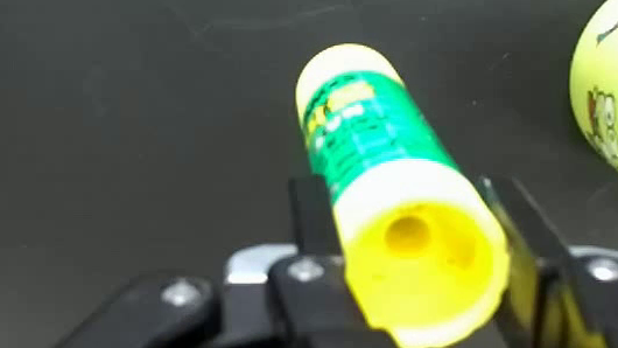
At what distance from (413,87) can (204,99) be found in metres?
0.084

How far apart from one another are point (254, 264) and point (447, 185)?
0.153 ft

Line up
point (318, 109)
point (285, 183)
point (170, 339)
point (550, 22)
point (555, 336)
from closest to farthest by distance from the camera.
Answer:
1. point (170, 339)
2. point (555, 336)
3. point (318, 109)
4. point (550, 22)
5. point (285, 183)

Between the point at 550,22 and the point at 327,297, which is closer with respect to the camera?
the point at 327,297

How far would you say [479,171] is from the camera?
13.97 inches

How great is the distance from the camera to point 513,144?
1.150ft

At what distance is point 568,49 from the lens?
338 mm

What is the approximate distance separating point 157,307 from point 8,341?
0.981 ft

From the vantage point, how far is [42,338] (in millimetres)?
383

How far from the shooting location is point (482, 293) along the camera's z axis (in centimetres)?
16.4

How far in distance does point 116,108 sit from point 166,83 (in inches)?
0.94

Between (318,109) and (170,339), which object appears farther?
(318,109)

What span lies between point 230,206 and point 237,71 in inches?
2.28

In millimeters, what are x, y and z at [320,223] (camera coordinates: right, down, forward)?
(2, 8, 145)

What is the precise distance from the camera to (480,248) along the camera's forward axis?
165mm

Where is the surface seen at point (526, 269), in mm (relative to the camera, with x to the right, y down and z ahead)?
(38, 16, 153)

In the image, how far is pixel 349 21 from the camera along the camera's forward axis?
0.336 m

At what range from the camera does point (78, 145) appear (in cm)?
35.4

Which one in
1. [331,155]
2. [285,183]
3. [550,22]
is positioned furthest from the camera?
[285,183]

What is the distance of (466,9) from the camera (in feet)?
1.096

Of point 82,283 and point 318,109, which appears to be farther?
point 82,283

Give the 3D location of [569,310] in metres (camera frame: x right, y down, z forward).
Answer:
(0.039, 0.021, 0.134)
